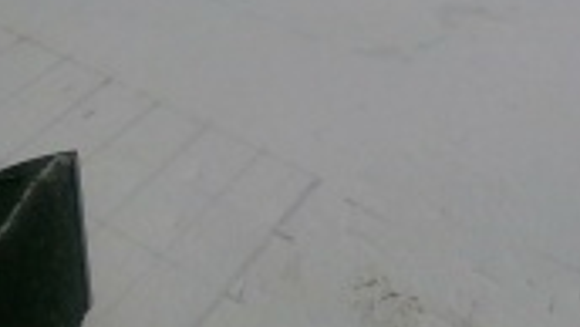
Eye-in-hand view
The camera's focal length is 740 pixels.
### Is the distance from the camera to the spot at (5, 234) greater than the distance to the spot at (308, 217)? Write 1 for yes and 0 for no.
0

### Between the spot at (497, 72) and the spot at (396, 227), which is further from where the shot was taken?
the spot at (497, 72)

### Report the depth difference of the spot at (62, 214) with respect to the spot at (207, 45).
-16.0 cm

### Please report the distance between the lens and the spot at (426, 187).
21.2 cm

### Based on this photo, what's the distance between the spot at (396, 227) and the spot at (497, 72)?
8.5 cm

